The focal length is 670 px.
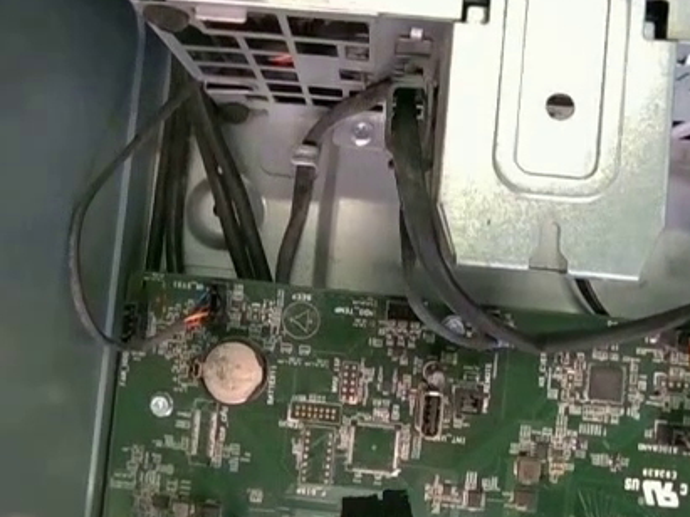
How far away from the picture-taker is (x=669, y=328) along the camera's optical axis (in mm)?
209

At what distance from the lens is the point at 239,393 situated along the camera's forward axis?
0.217 metres

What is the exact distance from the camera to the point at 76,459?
0.204 metres

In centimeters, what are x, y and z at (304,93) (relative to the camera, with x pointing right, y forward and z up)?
(-1.3, 21.7, 5.4)

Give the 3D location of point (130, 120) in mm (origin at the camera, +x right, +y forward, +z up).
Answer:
(-71, 217, 46)

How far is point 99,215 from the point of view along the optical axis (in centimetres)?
20.4

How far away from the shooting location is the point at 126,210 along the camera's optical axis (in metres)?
0.222

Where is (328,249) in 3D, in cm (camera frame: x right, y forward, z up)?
(-0.6, 23.9, 0.3)

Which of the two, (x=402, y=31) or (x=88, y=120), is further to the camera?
(x=88, y=120)

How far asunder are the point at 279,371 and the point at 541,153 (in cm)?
12.0

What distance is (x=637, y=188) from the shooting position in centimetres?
14.1

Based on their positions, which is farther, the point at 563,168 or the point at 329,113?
the point at 329,113

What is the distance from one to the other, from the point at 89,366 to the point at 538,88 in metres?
0.155

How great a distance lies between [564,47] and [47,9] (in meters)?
0.123

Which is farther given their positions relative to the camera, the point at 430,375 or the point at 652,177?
the point at 430,375

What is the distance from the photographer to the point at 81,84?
0.183 m

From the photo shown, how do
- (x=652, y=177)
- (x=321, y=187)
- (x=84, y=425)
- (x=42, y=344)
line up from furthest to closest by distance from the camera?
(x=321, y=187)
(x=84, y=425)
(x=42, y=344)
(x=652, y=177)

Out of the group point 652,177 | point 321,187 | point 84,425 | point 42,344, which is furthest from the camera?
point 321,187

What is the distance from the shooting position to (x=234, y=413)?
8.78 inches

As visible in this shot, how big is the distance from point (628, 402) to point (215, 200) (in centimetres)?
15.6

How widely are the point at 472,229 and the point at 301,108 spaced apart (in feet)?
0.370

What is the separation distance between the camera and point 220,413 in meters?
0.223

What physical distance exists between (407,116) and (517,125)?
0.098 ft
